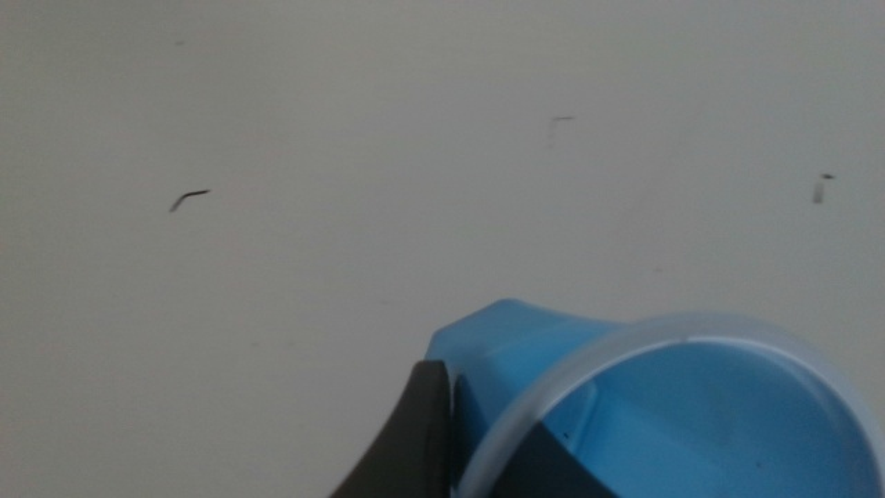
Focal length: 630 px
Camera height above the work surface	9.7 inches.
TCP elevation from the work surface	5.0 inches.
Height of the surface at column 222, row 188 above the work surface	0.0 inches.
